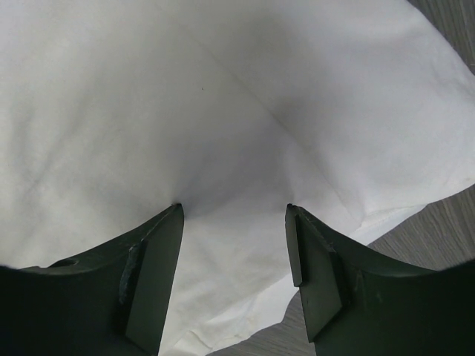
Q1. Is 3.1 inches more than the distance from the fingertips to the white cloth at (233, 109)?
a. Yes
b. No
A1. a

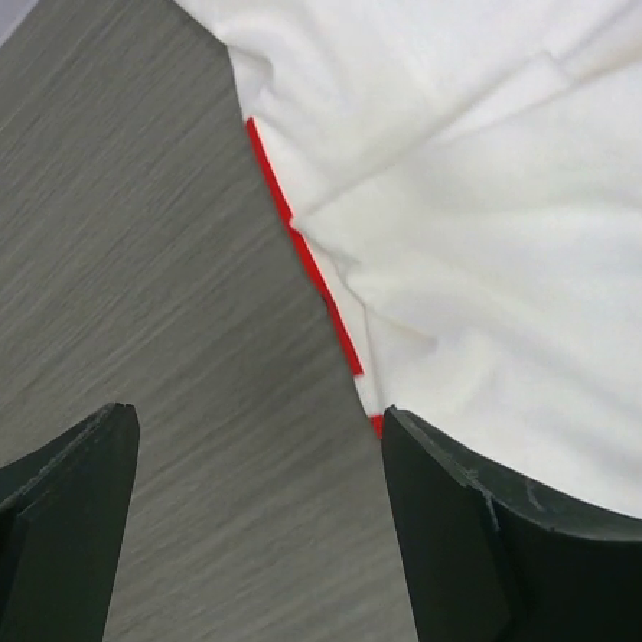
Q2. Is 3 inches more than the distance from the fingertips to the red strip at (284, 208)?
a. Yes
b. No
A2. b

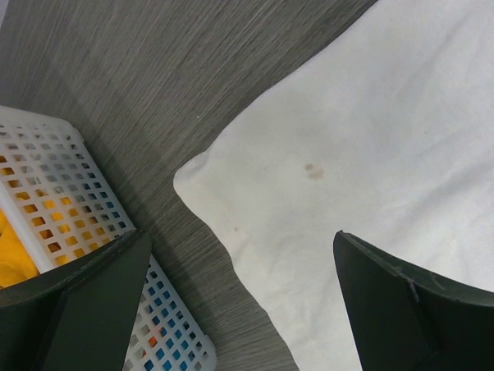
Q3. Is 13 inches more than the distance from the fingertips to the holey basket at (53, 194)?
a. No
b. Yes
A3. b

